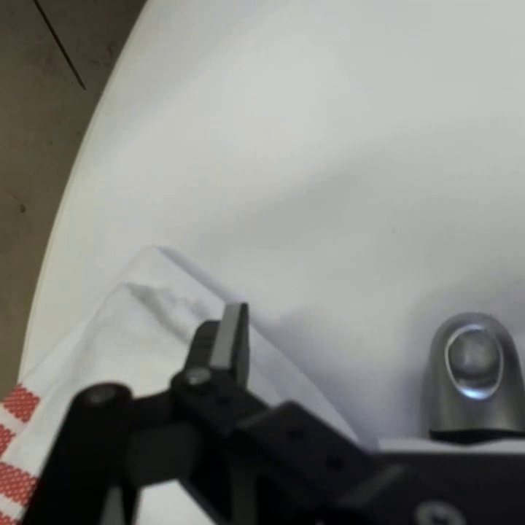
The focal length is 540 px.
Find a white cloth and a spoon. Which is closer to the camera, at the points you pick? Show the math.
White cloth: pixel (132, 342), depth ≈ 20.8 cm
Spoon: pixel (478, 412), depth ≈ 15.7 cm
Depths: 15.7 < 20.8
Answer: spoon
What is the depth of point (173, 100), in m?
0.203
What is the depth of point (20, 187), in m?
1.170
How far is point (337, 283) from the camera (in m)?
0.194
